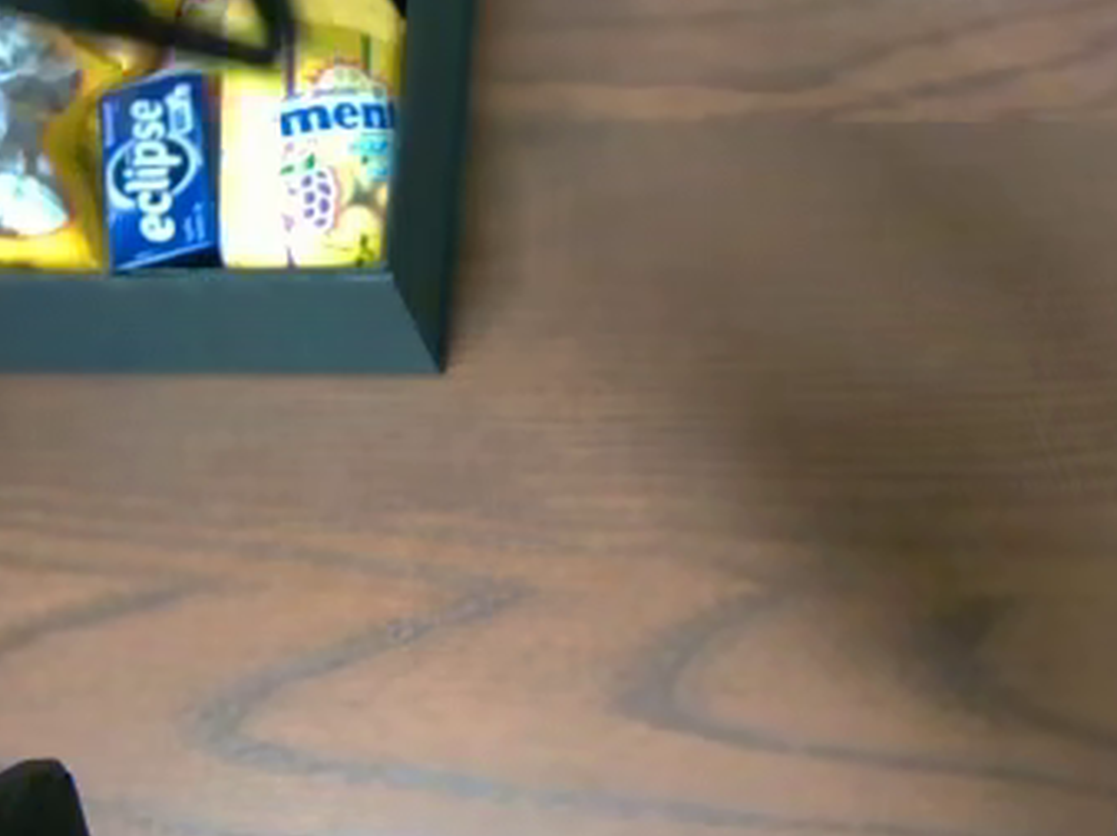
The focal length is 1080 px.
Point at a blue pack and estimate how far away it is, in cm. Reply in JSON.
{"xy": [153, 110], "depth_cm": 35.3}
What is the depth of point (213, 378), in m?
0.383
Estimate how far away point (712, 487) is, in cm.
36.0
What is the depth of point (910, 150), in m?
0.396
